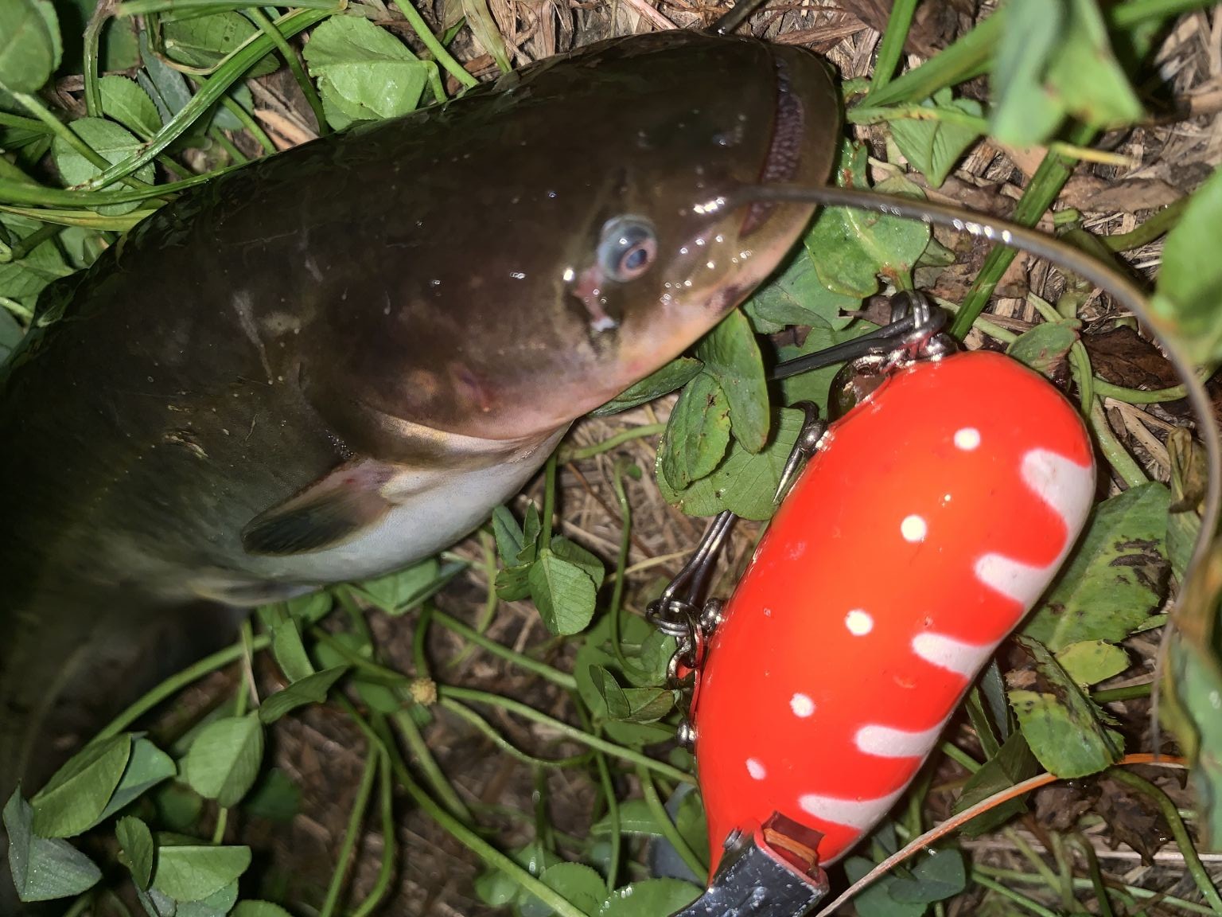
Operator: quick check: the spot at (402, 486) or the spot at (790, 727) closer to cam? Return JSON.
Robot: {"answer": "spot at (790, 727)"}
Operator: What is the distance between the camera and the red fishing lure in inches? Round it. Return JSON.
Robot: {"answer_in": 7}
Operator: does the spot at (180, 374) sit closer to the lens than the spot at (219, 615) does
Return JSON.
Robot: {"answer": true}
